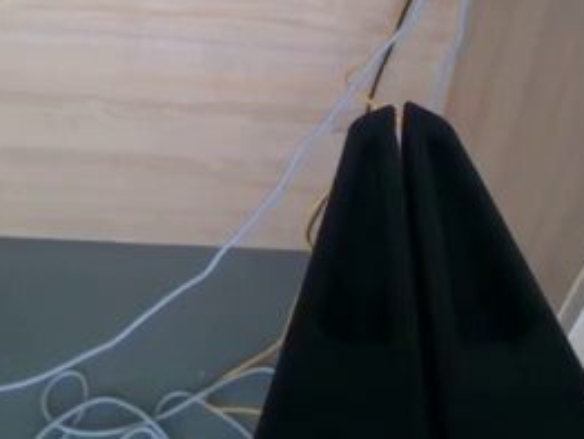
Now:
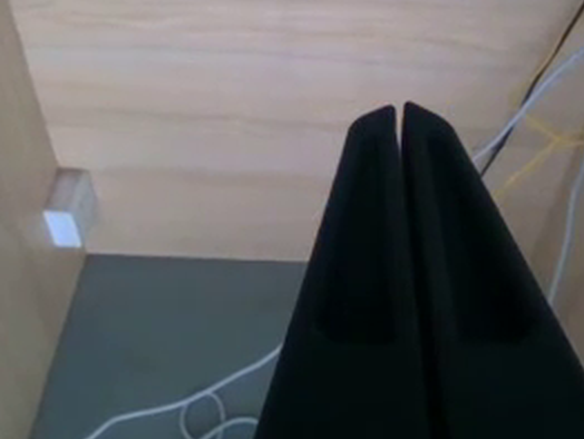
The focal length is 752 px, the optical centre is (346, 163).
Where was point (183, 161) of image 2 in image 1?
[51, 142]
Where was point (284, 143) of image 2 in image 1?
[147, 125]
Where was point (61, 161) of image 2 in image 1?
out of view
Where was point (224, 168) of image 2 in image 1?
[92, 149]
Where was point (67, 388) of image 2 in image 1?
out of view
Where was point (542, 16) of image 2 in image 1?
out of view
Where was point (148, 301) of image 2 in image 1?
[26, 283]
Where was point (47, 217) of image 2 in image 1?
out of view
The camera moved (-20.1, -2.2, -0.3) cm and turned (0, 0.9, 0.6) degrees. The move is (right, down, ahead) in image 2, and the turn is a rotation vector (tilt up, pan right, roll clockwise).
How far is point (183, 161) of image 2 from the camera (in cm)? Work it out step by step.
In image 1: (51, 142)
Lens distortion: small
Without the rotation = (51, 142) rotated by (0, -0.9, -0.6) degrees = (37, 145)
Disparity in x = 37 - 183 = -146 px
Pixels from centre = 37 - 346 = -309 px
Depth = (focal length · move right - pixels from centre · move ahead) / disparity = (752 · (-20.1) - (-309) · (-0.3)) / (-146) = (-15115.2 - 92.7) / (-146) = -15207.9 / (-146) = 104.2 cm
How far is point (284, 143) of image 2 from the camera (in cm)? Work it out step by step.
In image 1: (147, 125)
Lens distortion: small
Without the rotation = (147, 125) rotated by (0, -0.9, -0.6) degrees = (134, 127)
Disparity in x = 134 - 284 = -150 px
Pixels from centre = 134 - 346 = -212 px
Depth = (focal length · move right - pixels from centre · move ahead) / disparity = (752 · (-20.1) - (-212) · (-0.3)) / (-150) = (-15115.2 - 63.6) / (-150) = -15178.8 / (-150) = 101.2 cm
